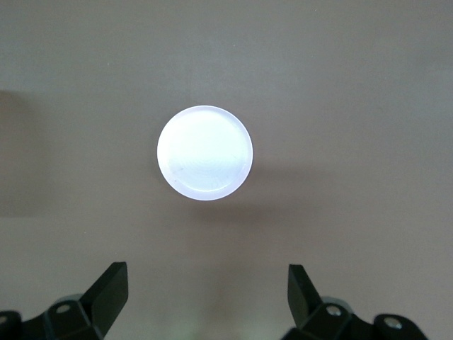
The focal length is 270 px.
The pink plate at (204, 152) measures 18.7 cm across.
